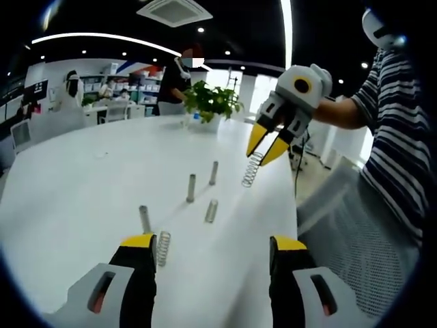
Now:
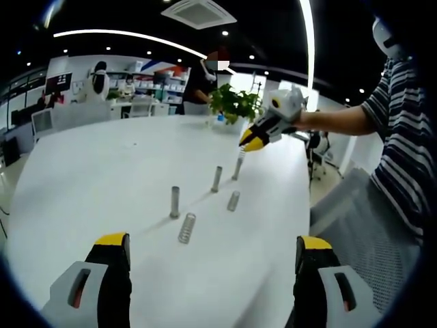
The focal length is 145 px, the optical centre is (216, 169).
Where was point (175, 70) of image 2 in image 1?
[150, 70]
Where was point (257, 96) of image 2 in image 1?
[233, 91]
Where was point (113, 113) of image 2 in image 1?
[89, 119]
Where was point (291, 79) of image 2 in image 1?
[268, 73]
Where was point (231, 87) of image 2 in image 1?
[205, 83]
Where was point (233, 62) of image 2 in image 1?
[209, 59]
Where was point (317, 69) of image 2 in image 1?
[295, 61]
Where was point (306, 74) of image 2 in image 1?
[283, 67]
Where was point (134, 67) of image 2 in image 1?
[109, 69]
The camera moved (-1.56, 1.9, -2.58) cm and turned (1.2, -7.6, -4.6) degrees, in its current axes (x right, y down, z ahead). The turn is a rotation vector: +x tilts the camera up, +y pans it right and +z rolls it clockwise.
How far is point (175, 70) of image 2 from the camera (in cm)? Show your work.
Same point in image 1: (150, 70)
Lens distortion: too large to triangulate
Estimated depth: about 416.5 cm
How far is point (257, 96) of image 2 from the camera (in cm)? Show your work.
Same point in image 1: (233, 91)
Lens distortion: too large to triangulate
Estimated depth: about 81.9 cm
